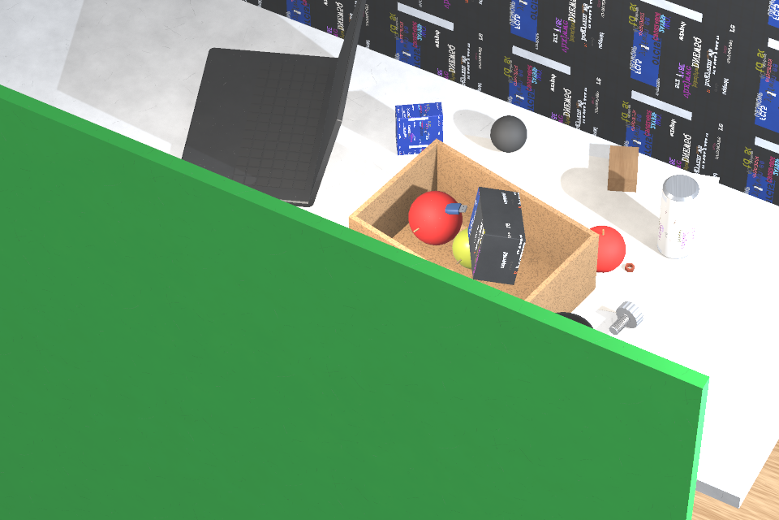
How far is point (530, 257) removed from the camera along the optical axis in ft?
12.322

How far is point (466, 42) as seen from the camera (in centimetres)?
436.7

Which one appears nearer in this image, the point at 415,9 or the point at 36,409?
the point at 36,409

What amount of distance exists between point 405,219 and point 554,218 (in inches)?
9.78

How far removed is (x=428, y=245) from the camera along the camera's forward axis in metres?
3.775

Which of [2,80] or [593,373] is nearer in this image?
[593,373]

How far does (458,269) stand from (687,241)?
0.338 meters

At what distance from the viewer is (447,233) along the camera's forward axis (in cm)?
372.8

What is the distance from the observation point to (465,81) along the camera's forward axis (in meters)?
4.440

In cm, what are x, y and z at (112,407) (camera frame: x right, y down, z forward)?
(-40.1, 21.3, 367.8)

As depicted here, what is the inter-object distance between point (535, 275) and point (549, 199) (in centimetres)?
15.6

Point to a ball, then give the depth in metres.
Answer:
[508,133], 3.858 metres

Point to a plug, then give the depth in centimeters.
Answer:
(455,208), 370.5 centimeters

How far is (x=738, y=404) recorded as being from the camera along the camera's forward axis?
3.576 m

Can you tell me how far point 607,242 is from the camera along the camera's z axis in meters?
3.694

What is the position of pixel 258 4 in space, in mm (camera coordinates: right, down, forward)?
(-236, -460, 4584)

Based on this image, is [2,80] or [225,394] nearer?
[225,394]

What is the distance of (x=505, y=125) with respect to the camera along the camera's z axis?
386.2 cm

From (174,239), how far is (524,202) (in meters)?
0.624
